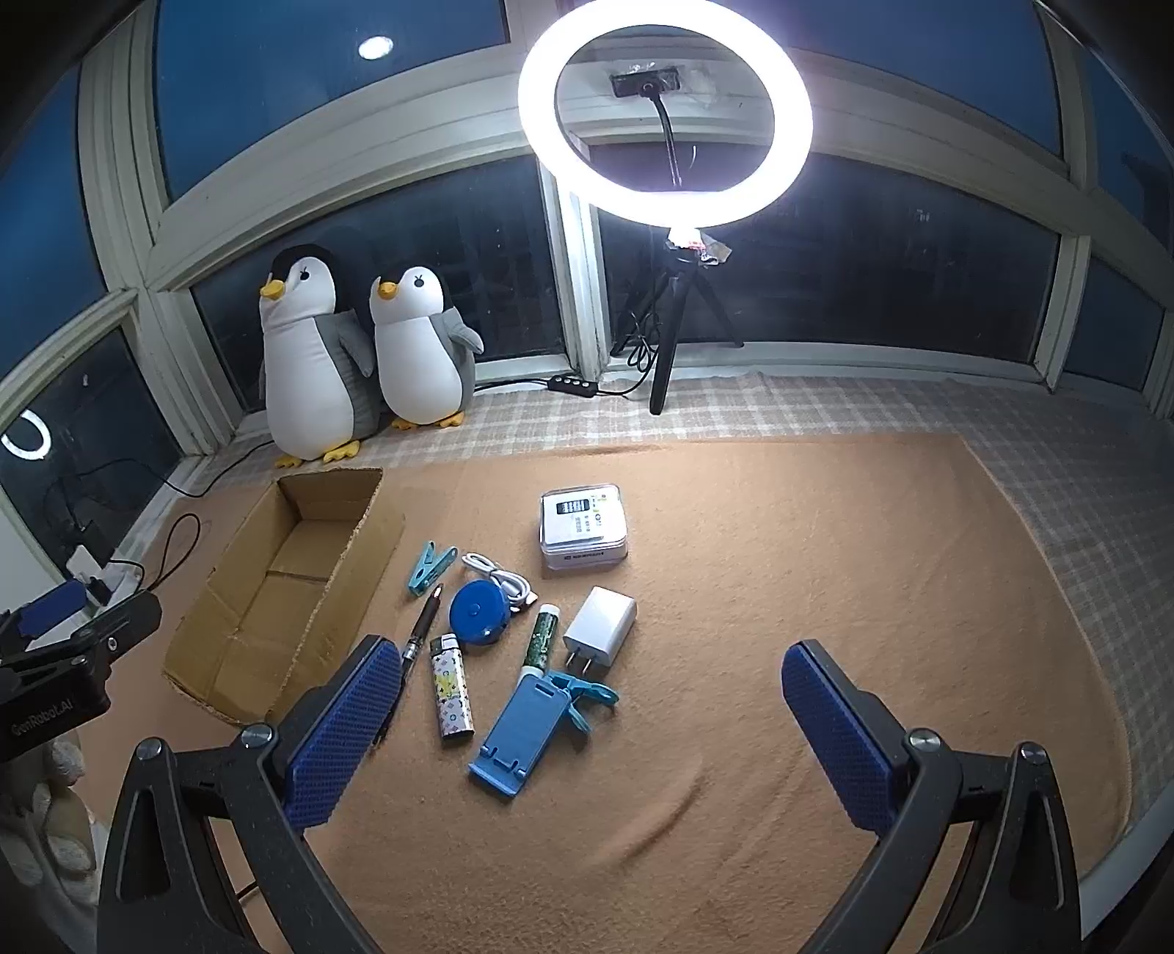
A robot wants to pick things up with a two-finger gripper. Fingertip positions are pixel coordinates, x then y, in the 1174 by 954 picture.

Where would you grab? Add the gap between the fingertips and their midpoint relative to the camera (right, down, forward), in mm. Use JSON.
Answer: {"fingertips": [[499, 685], [619, 728]], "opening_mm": 88, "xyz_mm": [-22, 131, 280]}

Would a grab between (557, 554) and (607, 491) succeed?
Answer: No

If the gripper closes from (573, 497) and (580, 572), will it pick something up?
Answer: Yes

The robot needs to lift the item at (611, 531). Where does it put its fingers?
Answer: [[533, 536], [637, 525]]

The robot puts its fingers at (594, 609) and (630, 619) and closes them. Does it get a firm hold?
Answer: No

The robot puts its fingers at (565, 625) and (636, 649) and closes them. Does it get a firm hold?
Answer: Yes

